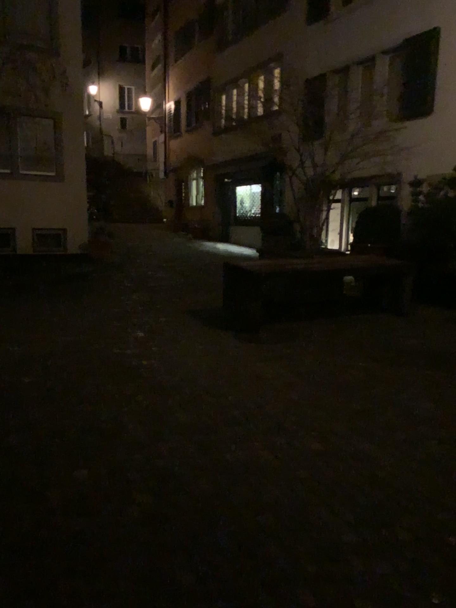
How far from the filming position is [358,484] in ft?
9.04

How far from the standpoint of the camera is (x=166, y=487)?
8.63 ft

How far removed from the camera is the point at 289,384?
14.0 ft

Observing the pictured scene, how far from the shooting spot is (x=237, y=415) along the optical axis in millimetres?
3574

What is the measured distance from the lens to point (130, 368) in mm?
4438

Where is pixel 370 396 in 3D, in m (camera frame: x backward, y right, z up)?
(-4.07, 1.16, -0.81)

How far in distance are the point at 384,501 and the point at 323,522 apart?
0.42m

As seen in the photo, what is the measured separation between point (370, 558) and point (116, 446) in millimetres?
1574

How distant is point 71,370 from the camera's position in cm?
430

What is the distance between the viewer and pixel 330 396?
404 centimetres

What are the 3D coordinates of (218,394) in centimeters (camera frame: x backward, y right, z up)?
(-395, -7, -76)

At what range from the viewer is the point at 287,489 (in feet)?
8.72

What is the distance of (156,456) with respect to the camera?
9.68 feet

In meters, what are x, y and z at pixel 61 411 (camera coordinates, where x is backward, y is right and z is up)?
(-3.50, -1.15, -0.79)
